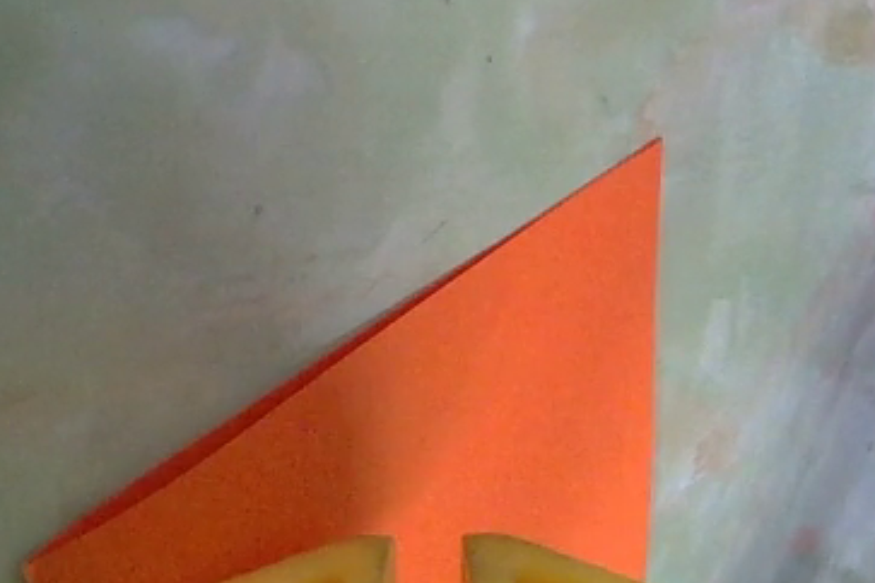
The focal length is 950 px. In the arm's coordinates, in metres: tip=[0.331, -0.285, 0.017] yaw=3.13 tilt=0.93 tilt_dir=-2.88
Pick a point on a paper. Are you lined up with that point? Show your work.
Paper: at (488, 398)
Where the gripper would land if lowered straight down: (381, 501)
Offset right in the image ≈ 0.019 m
Offset up in the image ≈ 0.004 m
Image right, in the arm's axes = (cos(yaw), sin(yaw)) = (cos(3.13), sin(3.13)) = (-1.000, 0.012)
Image up, in the arm's axes = (-sin(yaw), cos(yaw)) = (-0.012, -1.000)
Move = offset right * image right + offset up * image up = 0.019 * (-1.000, 0.012) + 0.004 * (-0.012, -1.000) = (-0.019, -0.004) m
Target = tip + move = (0.331, -0.285) + (-0.019, -0.004) = (0.312, -0.289) m
Length of the move = sqrt((-0.019)^2 + (-0.004)^2) = 0.019 m
Lined up (within 0.02 m)? 0.019 < 0.02, so yes
